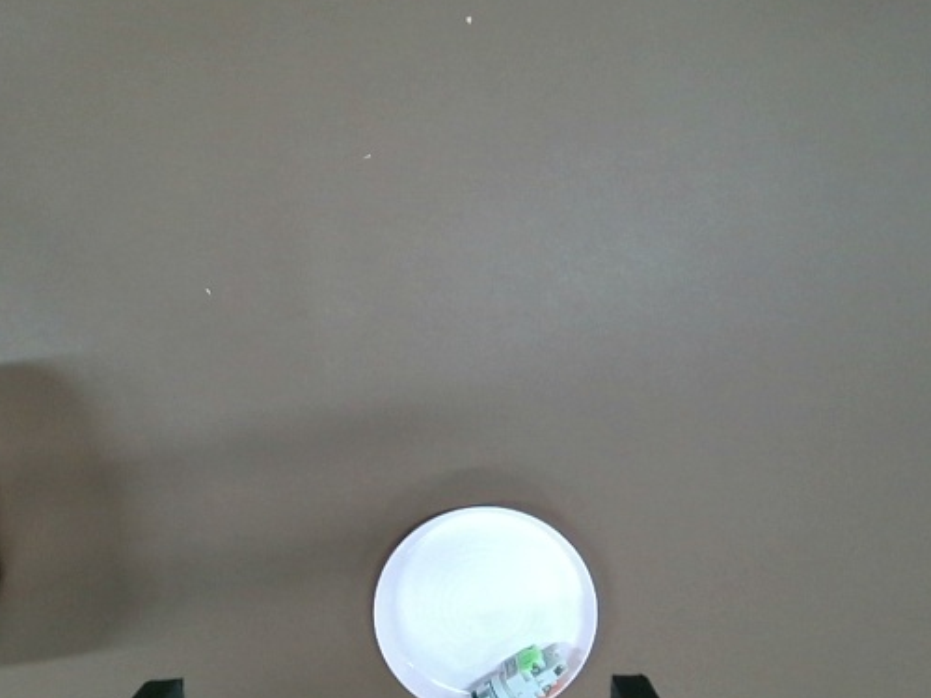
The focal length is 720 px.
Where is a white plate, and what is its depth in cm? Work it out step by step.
Location: (485, 583)
Opposite edges: (382, 653), (583, 564)
Span in pixels = sqrt((583 - 382)^2 + (653 - 564)^2) = 220 px
Real span: about 18.3 cm
Depth = focal length * real span / span in pixels = 720 * 18.3 / 220 = 59.9 cm
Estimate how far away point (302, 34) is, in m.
0.556
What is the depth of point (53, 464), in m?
0.607
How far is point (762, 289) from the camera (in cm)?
57.0
